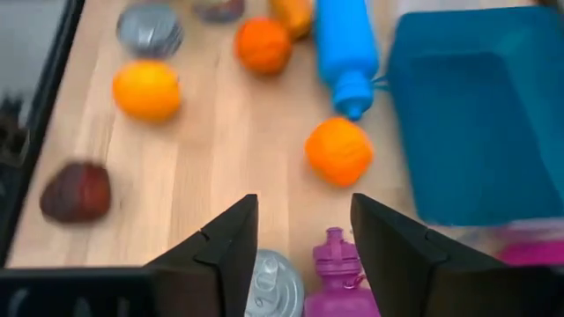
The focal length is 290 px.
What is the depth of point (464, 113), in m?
0.372
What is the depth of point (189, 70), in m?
0.411
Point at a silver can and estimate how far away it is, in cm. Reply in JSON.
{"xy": [273, 283], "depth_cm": 28.7}
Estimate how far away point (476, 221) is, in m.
0.323
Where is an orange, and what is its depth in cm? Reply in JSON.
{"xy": [338, 151], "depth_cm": 28.8}
